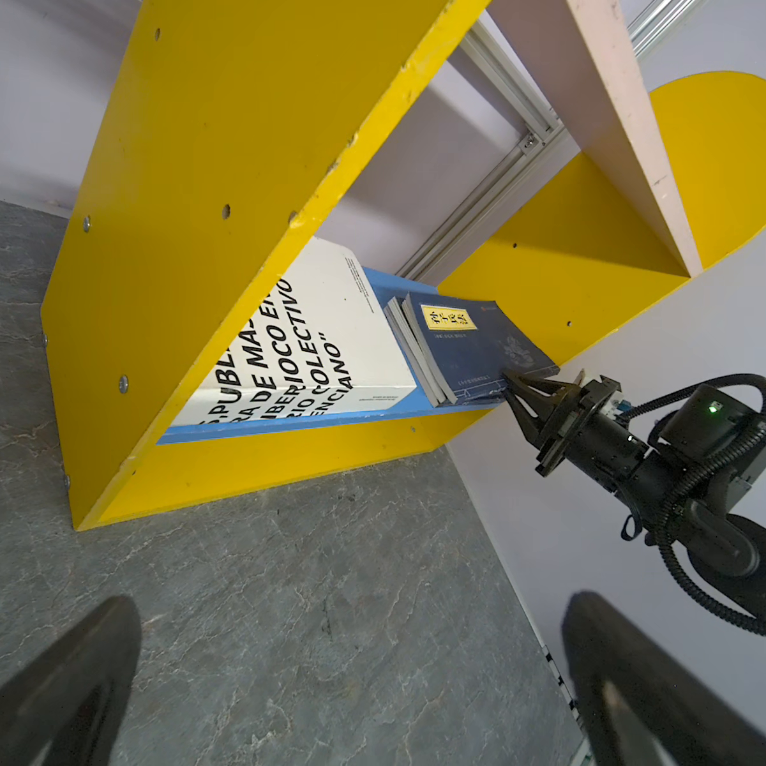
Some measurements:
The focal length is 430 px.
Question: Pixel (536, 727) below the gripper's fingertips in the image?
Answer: Yes.

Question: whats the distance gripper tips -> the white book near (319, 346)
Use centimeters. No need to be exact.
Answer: Approximately 24cm.

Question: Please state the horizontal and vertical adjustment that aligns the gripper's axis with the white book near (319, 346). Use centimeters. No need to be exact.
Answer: 1cm left / 4cm down.

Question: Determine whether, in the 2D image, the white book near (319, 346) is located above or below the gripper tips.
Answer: Above.

